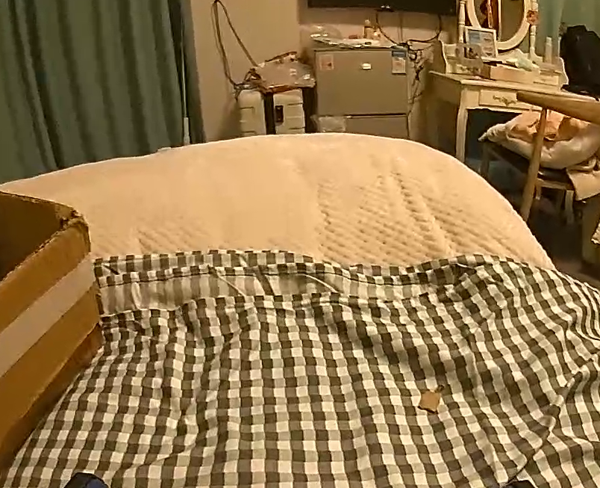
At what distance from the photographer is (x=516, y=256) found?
18.35 inches

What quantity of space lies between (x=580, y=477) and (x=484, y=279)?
0.693 ft

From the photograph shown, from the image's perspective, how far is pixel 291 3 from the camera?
2.016 m

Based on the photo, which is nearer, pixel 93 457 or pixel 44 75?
pixel 93 457

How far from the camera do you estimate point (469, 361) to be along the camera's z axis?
14.11 inches

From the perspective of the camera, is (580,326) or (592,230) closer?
(580,326)

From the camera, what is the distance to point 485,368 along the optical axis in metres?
0.350

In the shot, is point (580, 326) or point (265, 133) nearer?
point (580, 326)

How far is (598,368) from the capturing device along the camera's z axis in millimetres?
312

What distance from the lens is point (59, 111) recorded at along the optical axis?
7.006 ft

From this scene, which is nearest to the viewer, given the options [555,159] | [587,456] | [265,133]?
[587,456]

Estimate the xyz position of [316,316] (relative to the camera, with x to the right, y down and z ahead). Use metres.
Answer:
(0.016, 0.067, 0.426)

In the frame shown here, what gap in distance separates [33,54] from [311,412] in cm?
243.8

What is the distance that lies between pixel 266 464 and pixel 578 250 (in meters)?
2.002

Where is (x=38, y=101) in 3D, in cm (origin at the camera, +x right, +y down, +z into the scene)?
(-134.1, -81.8, 206.0)

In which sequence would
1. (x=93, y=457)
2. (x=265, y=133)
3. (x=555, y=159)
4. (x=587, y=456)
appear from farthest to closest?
1. (x=265, y=133)
2. (x=555, y=159)
3. (x=93, y=457)
4. (x=587, y=456)

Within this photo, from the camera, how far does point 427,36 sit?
2.104m

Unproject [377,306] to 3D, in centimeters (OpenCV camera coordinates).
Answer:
(7.3, 5.8, 42.6)

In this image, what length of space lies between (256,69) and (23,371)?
1.857m

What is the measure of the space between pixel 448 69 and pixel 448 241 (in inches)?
70.03

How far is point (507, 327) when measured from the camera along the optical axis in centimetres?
38.4

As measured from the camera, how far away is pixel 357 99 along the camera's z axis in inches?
74.92

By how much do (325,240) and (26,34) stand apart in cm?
229.5
